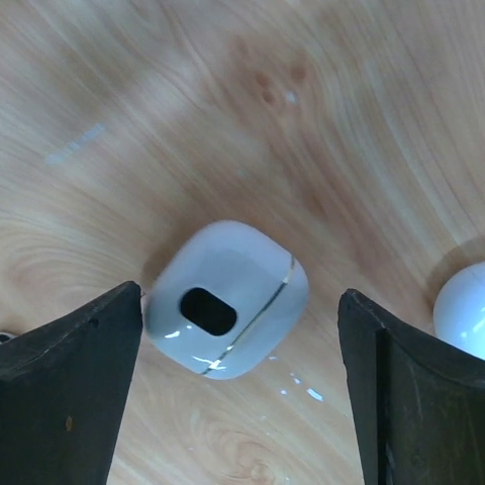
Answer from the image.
Prompt: Is the charging case located at column 226, row 300 left or right of the gripper, and by how much in cm?
Response: 0.3 centimeters left

Prompt: How far off is the charging case located at column 226, row 300 from whoever took this picture in cm?
Response: approximately 13.3 centimeters

